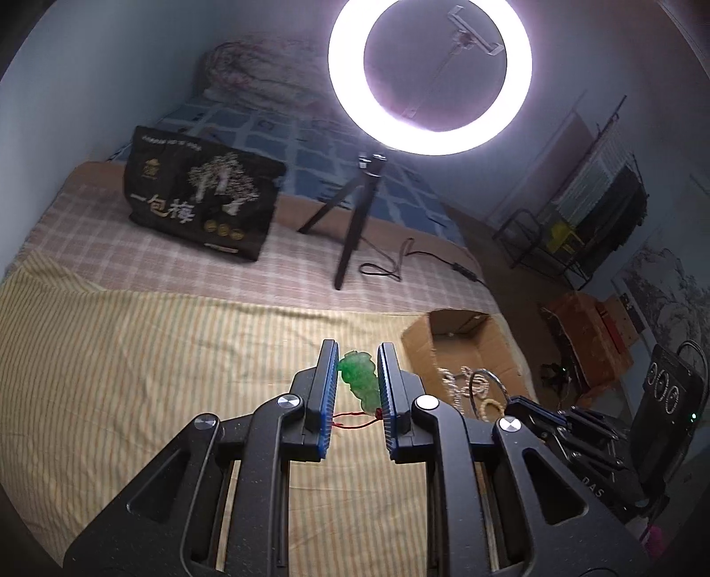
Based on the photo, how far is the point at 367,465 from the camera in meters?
0.252

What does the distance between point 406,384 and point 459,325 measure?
1.249ft

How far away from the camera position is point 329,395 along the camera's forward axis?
0.087 meters

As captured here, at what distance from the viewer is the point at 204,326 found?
0.277m

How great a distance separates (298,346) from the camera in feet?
1.045

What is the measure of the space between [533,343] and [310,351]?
1.419 meters

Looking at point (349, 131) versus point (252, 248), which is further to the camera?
point (349, 131)

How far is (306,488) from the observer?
21.1 centimetres

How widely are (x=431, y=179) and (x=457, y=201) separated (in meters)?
0.317

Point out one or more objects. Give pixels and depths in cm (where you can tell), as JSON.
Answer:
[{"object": "black bag", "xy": [199, 199], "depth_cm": 30.3}, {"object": "bed", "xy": [132, 248], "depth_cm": 28.2}, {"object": "striped cloth", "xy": [132, 377], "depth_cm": 19.6}, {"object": "ring light", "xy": [430, 75]}, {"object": "green pendant", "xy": [359, 377], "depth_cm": 11.9}]

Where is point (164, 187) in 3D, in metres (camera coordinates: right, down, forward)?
(-0.252, -0.122, 0.283)

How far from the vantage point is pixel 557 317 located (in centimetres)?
142.3

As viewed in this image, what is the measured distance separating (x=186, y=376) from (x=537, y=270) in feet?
8.366

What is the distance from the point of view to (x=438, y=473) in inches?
2.05

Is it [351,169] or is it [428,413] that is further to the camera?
[351,169]

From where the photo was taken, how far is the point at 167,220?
1.009 feet

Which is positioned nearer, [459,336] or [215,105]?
[459,336]

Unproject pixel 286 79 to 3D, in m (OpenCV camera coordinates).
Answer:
(-0.252, -0.732, 0.779)
